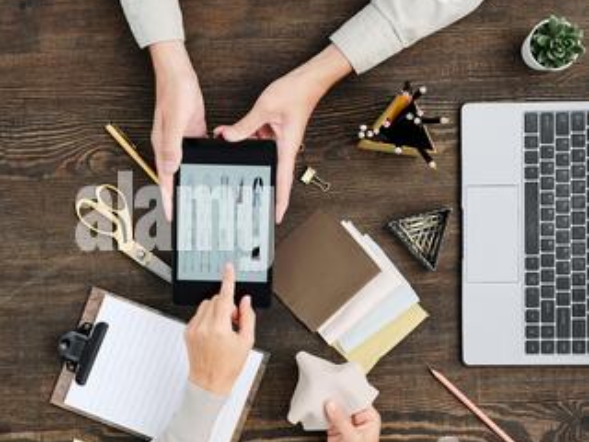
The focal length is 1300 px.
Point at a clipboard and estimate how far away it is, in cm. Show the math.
Location: (70, 376)
Edges: (63, 367), (247, 413)
Apparent size = sqrt((247 - 63)^2 + (413 - 367)^2) = 190 px
Real size: about 24.0 cm
Distance = focal length * real size / apparent size = 1300 * 24.0 / 190 = 164.2 cm
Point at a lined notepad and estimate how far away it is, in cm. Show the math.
Location: (151, 376)
Edges: (100, 350), (240, 418)
Apparent size = sqrt((240 - 100)^2 + (418 - 350)^2) = 156 px
Real size: about 19.7 cm
Distance = focal length * real size / apparent size = 1300 * 19.7 / 156 = 164.2 cm
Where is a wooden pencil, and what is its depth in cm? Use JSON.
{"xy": [481, 415], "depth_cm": 163.1}
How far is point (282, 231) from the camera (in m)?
1.64
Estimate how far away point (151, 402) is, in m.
1.65
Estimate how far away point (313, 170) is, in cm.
163.3
